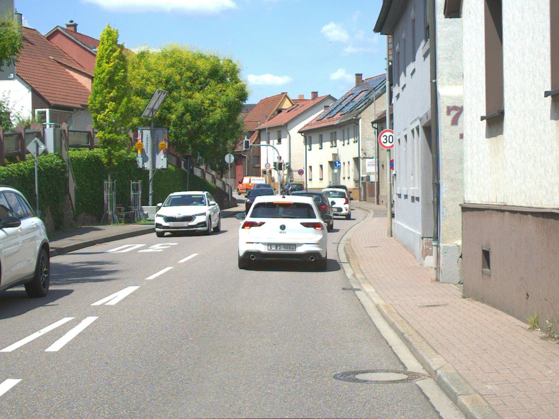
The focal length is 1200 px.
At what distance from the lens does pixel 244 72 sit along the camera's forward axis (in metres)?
63.9

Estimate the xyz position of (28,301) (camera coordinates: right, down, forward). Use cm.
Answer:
(-354, 129, 1690)

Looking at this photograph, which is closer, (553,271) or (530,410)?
(530,410)

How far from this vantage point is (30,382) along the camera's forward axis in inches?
381

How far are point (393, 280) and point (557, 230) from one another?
983cm

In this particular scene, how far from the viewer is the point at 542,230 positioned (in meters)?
11.9

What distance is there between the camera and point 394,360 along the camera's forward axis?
11.1 meters

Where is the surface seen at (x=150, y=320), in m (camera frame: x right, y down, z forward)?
(-1.54, 1.31, 14.25)

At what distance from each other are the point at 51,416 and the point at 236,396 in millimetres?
1510

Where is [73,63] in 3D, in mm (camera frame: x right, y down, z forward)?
(-12194, -8586, 70854)

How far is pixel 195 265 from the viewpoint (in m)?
24.2

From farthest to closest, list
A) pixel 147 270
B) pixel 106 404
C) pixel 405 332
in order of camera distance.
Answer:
pixel 147 270, pixel 405 332, pixel 106 404

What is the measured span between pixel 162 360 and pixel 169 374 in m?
0.84

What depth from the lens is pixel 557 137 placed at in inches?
447

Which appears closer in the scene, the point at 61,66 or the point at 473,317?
the point at 473,317

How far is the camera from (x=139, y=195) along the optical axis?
5142 centimetres

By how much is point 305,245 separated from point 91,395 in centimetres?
1355

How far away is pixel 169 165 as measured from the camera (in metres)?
52.4

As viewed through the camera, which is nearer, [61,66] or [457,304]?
[457,304]

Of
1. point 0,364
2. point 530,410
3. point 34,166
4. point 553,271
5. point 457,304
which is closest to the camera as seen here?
point 530,410

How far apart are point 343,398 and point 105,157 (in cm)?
3851

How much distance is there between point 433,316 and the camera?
1437cm

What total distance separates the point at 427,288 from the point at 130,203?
32.9 m
